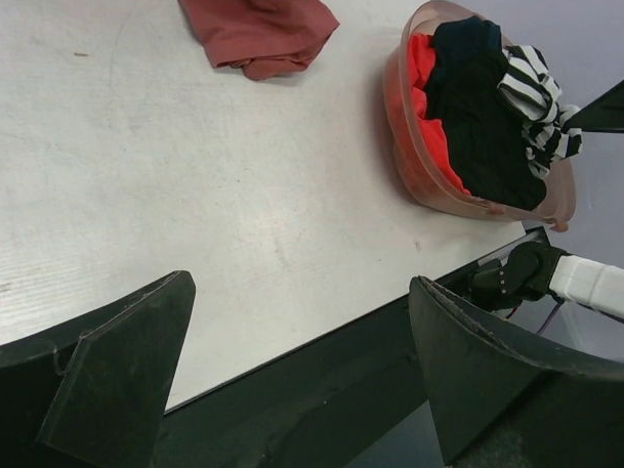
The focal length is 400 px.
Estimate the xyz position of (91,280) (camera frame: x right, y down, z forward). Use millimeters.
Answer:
(-188, 39, 342)

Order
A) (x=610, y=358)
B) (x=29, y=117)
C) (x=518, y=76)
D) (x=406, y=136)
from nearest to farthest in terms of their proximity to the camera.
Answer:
(x=29, y=117)
(x=406, y=136)
(x=518, y=76)
(x=610, y=358)

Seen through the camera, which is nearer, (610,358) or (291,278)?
(291,278)

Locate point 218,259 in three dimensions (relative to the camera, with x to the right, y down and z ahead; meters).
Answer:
(-0.095, 0.026, 0.413)

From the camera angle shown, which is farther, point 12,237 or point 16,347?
point 12,237

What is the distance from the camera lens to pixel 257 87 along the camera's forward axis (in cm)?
50.4

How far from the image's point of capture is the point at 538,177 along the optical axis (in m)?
0.686

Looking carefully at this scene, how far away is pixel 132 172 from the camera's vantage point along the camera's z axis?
0.387 m

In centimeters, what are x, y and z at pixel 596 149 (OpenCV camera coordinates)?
(52.4, -15.6, 73.1)

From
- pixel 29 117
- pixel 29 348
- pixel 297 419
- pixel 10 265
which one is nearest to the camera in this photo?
pixel 29 348

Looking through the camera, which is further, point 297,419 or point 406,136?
point 406,136

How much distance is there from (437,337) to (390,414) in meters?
0.415

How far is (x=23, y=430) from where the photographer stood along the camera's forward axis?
65mm

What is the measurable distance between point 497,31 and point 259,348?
1.971 ft

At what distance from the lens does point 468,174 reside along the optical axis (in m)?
0.557

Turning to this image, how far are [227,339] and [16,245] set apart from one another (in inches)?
7.70

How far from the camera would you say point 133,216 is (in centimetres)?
37.7

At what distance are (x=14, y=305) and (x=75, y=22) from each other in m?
0.279

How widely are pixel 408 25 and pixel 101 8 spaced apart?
37.7 centimetres

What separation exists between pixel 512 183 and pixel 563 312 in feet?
1.171

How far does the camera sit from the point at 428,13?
595mm

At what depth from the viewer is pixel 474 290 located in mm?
609

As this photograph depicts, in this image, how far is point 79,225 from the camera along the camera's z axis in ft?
1.142
